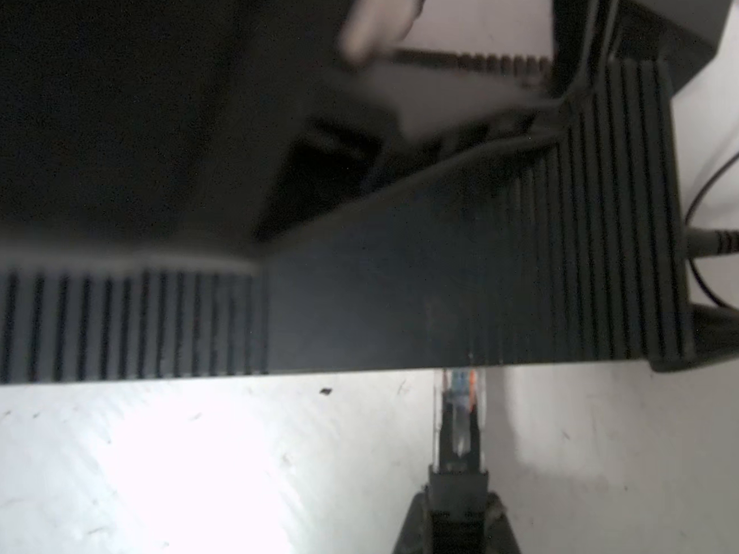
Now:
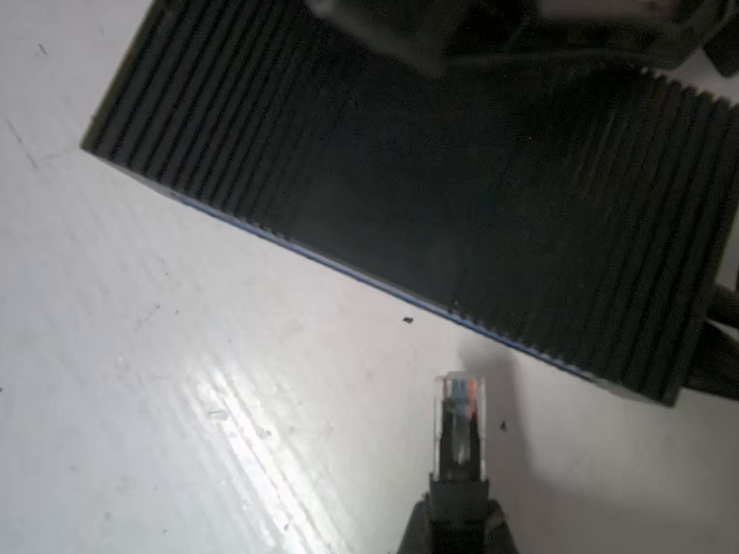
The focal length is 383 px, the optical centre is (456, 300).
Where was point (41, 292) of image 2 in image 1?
out of view
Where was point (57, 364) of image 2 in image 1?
out of view
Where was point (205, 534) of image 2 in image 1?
out of view
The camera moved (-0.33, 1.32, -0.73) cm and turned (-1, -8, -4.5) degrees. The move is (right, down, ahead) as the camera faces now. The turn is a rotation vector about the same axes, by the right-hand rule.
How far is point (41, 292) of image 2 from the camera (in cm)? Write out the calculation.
Match in image 1: out of view, so can't triangulate
Depth ≈ 10.8 cm
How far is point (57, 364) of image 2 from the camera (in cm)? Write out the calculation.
Match in image 1: out of view, so can't triangulate
Depth ≈ 10.6 cm
